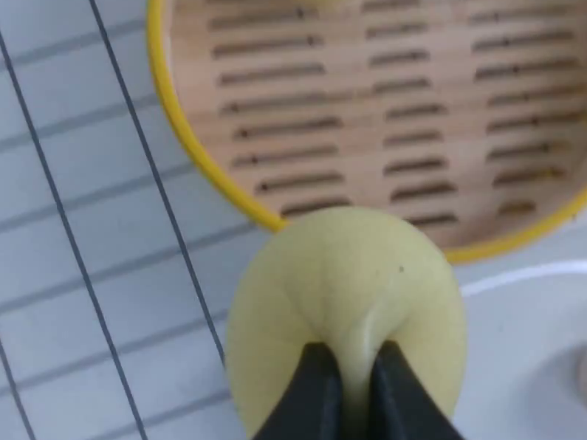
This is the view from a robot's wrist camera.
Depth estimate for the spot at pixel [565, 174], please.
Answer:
29.6 centimetres
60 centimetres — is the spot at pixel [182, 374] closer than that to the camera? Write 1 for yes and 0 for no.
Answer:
1
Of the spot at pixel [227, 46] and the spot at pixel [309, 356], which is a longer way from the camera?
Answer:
The spot at pixel [227, 46]
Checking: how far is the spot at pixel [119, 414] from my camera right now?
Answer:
32.6 centimetres
